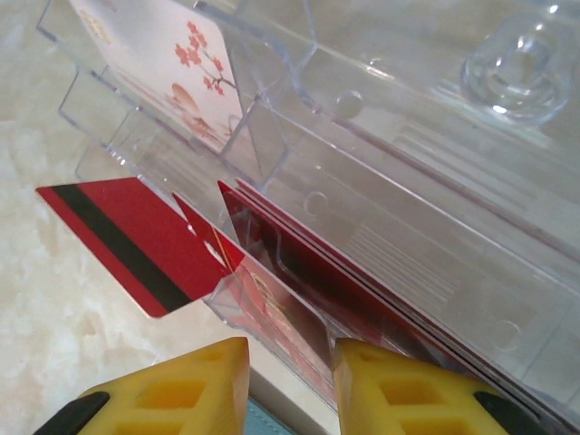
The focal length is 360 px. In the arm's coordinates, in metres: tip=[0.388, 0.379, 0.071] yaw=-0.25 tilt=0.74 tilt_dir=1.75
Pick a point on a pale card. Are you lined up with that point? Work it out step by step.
Pale card: at (173, 53)
Going straight down, the gripper lands at: (342, 335)
Offset right in the picture ≈ -0.023 m
Offset up in the picture ≈ 0.078 m
Picture right, in the arm's axes = (cos(yaw), sin(yaw)) = (cos(-0.25), sin(-0.25)) = (0.969, -0.247)
Picture up, in the arm's axes = (-sin(yaw), cos(yaw)) = (0.247, 0.969)
Move = offset right × picture right + offset up × picture up = -0.023 × (0.969, -0.247) + 0.078 × (0.247, 0.969) = (-0.003, 0.081) m
Goal = tip + move = (0.388, 0.379) + (-0.003, 0.081) = (0.385, 0.460) m
Length of the move = √((-0.003)² + 0.081²) = 0.081 m
Lined up (within 0.02 m)? 0.081 ≥ 0.02, so no
